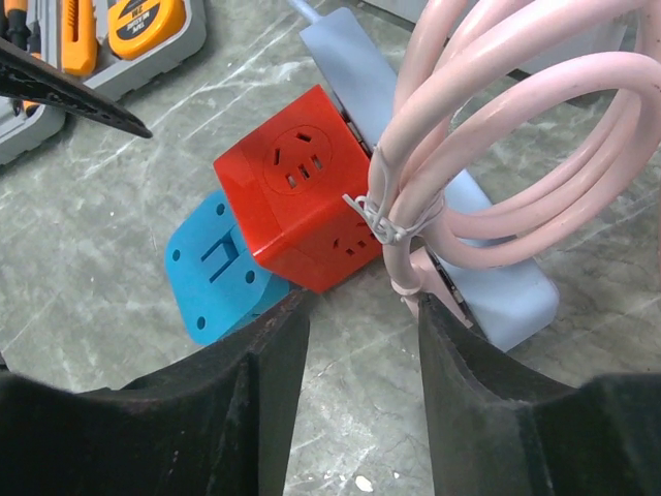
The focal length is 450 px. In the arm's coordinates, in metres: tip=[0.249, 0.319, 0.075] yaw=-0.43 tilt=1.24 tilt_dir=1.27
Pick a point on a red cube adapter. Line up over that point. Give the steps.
Red cube adapter: at (289, 171)
Going straight down, the gripper lands at: (415, 330)
Error right in the image ≈ -0.032 m
Error up in the image ≈ 0.056 m
Image right, in the arm's axes = (cos(yaw), sin(yaw)) = (cos(-0.43), sin(-0.43)) = (0.909, -0.417)
Image up, in the arm's axes = (-sin(yaw), cos(yaw)) = (0.417, 0.909)
Move = error right · image right + error up · image up = -0.032 · (0.909, -0.417) + 0.056 · (0.417, 0.909) = (-0.006, 0.064) m
Goal = tip + move = (0.249, 0.319) + (-0.006, 0.064) = (0.243, 0.383) m
Distance to move = √((-0.006)² + 0.064²) = 0.064 m
Already lined up (within 0.02 m)? 0.064 ≥ 0.02, so no
